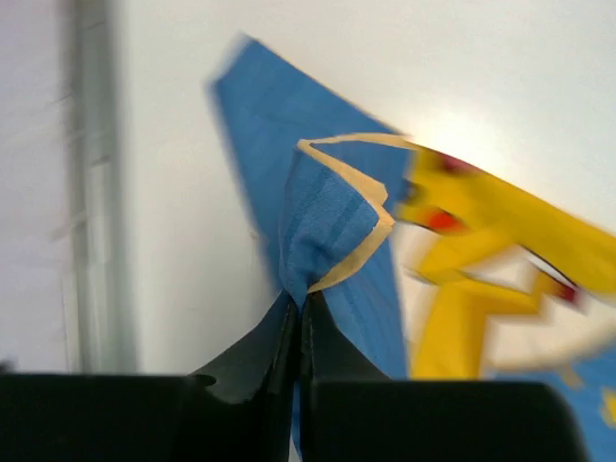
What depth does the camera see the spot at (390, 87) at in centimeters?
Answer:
32 centimetres
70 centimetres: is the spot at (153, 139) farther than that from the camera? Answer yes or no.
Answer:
no
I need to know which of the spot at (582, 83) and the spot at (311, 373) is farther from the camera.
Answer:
the spot at (582, 83)
